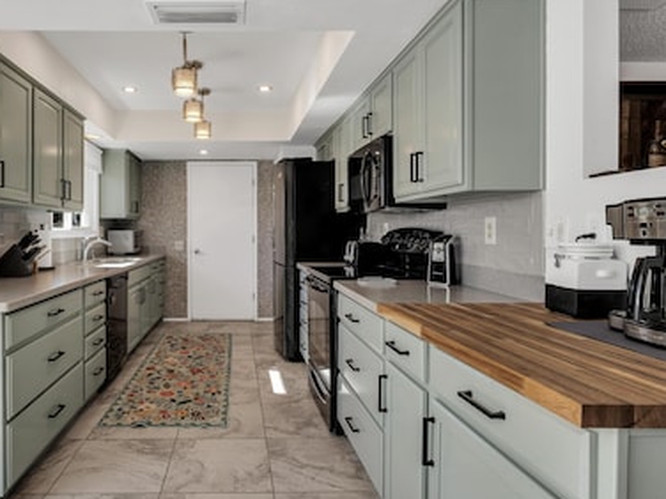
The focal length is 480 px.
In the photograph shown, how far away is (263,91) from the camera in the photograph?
4293mm

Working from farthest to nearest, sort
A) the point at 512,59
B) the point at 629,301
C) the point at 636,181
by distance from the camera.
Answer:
the point at 512,59, the point at 636,181, the point at 629,301

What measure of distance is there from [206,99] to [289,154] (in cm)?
137

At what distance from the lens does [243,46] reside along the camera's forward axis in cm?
324

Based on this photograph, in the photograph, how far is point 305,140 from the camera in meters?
5.00

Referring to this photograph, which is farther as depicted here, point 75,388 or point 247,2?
point 75,388

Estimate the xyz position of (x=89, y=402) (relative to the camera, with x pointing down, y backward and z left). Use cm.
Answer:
(103, -300, 163)

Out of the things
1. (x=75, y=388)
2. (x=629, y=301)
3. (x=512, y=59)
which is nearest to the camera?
(x=629, y=301)

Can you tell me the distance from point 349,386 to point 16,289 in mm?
1773

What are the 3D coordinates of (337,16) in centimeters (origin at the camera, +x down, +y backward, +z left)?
(-103, -207, -1)

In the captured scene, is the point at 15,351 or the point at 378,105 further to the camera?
the point at 378,105

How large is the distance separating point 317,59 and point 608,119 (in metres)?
2.11

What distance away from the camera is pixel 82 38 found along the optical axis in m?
2.90

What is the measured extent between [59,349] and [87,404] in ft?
2.67

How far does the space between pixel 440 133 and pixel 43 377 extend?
7.21 feet

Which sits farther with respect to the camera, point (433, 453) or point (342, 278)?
point (342, 278)

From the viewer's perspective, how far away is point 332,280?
283 centimetres

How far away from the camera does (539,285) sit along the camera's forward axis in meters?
2.11

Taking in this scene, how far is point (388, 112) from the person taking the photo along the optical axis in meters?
2.83

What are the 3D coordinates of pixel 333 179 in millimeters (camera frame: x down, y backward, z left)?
(-647, -4387, 25)

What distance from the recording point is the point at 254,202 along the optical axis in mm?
6166

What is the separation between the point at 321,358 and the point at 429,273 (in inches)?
33.7

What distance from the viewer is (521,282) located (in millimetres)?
2225
